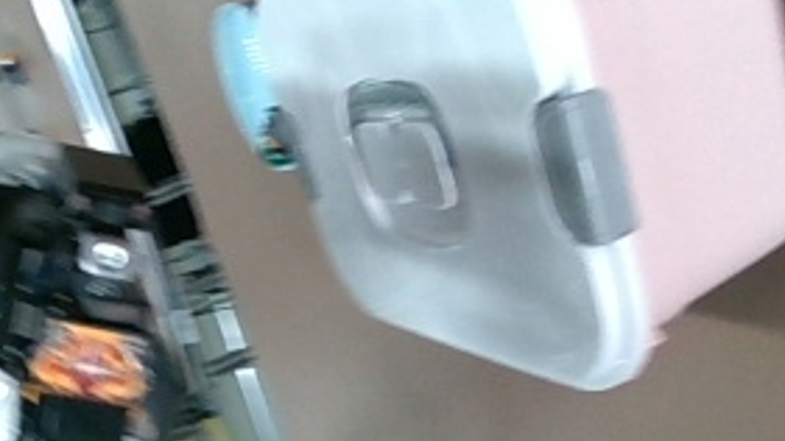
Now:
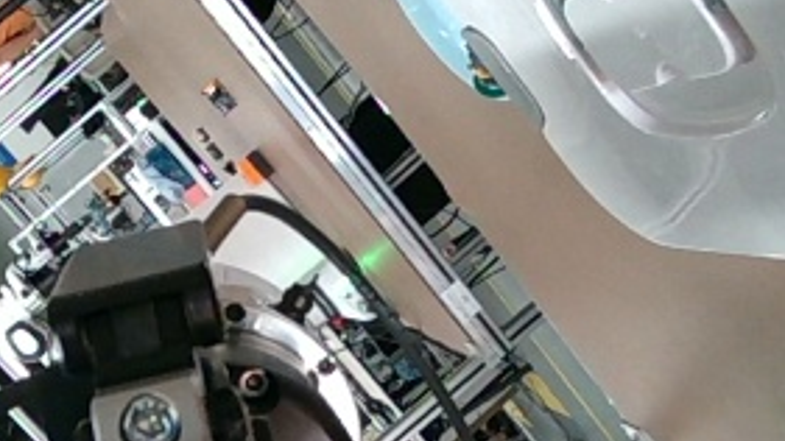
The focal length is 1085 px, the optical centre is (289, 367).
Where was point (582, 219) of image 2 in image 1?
[310, 285]
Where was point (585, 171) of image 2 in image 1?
[334, 245]
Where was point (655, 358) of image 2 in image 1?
[333, 417]
